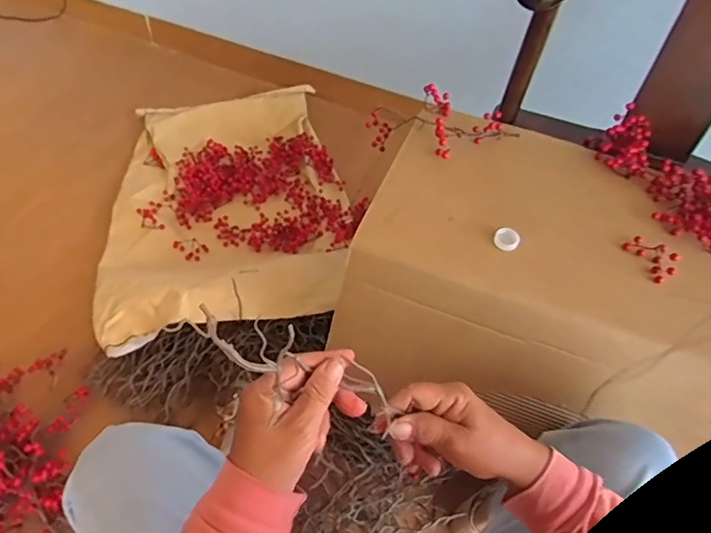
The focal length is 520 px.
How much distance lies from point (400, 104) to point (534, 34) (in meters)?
0.78

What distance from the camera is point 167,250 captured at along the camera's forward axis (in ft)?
3.61

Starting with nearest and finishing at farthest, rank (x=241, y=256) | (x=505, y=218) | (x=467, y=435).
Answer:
(x=467, y=435), (x=505, y=218), (x=241, y=256)

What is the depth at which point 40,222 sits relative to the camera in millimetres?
1388

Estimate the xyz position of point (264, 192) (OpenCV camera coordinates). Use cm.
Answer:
(-22.3, -18.2, 127.9)

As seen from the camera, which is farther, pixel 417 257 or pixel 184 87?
pixel 184 87

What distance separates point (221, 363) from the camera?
0.95 m

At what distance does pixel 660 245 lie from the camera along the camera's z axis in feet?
2.38

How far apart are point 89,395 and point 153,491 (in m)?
0.51

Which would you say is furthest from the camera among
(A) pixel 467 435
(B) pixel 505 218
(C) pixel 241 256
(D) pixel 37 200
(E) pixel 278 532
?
(D) pixel 37 200

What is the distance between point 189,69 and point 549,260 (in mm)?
1336

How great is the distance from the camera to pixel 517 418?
2.428ft

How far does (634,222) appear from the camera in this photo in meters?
0.77

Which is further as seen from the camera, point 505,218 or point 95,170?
point 95,170

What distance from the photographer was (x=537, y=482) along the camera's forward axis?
42.1 centimetres

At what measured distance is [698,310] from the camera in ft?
2.24

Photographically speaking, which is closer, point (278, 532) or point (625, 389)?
point (278, 532)

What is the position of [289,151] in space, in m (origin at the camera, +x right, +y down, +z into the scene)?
(-0.169, -0.292, 1.327)

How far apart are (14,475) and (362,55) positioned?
1.24m

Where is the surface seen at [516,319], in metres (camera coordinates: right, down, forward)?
(0.211, 0.070, 0.685)

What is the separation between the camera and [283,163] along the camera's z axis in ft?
4.36

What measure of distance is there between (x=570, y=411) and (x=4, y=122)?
1612mm

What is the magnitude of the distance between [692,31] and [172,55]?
1.37 meters
